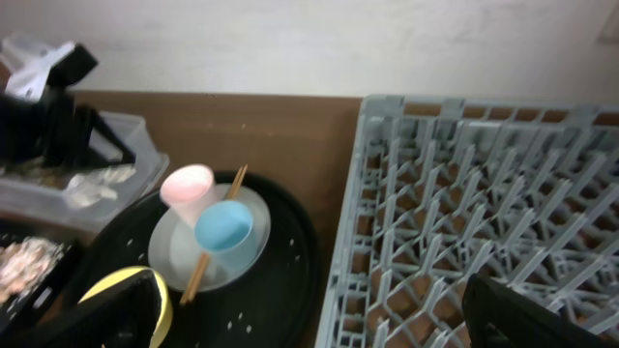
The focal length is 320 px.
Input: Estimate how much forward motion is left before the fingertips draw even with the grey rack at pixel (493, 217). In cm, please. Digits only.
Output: 31.2
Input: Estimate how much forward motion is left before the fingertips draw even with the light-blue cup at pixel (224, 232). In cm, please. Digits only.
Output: 29.3
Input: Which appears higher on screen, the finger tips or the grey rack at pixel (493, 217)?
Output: the grey rack at pixel (493, 217)
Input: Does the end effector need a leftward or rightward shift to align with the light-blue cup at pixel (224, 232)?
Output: left
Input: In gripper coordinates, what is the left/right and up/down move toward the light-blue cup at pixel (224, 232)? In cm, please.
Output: 11.7 to the left, 18.7 down
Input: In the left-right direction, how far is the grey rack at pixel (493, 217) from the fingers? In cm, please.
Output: 26.6 to the right
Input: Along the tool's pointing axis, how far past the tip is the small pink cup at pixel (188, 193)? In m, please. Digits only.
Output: 0.325
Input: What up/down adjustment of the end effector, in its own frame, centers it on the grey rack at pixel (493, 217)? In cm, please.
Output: 17.2 down
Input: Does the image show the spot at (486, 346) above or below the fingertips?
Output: below
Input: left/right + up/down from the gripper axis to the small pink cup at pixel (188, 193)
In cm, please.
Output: 17.3 to the left, 14.3 down
